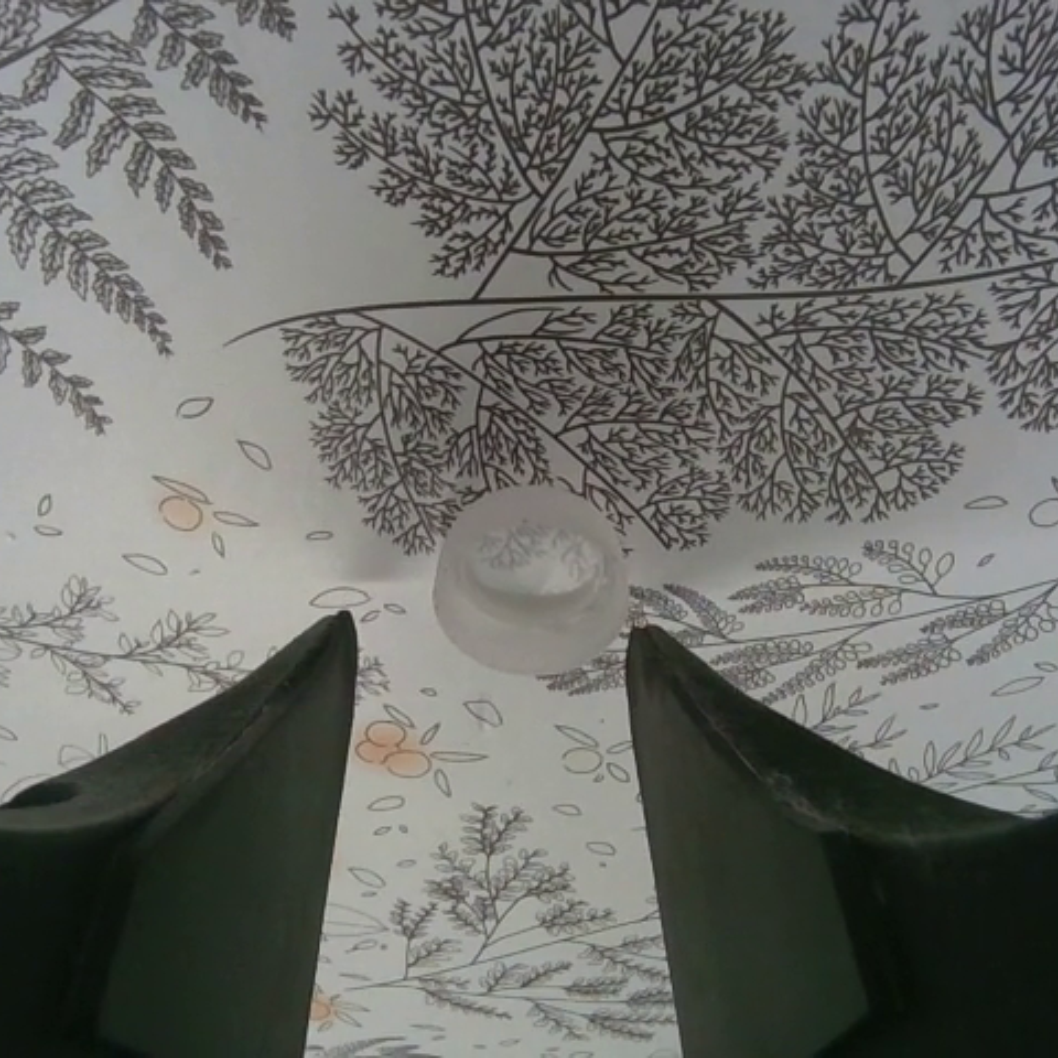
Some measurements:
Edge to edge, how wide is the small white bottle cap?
Roughly 3.4 cm.

